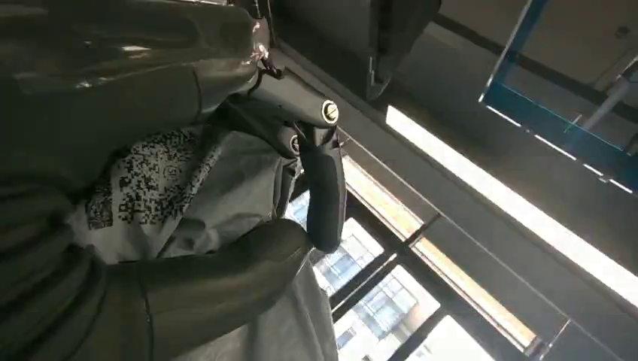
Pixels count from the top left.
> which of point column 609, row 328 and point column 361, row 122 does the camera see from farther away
point column 361, row 122
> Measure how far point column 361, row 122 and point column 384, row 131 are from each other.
0.6 ft
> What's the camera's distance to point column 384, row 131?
7.2 ft
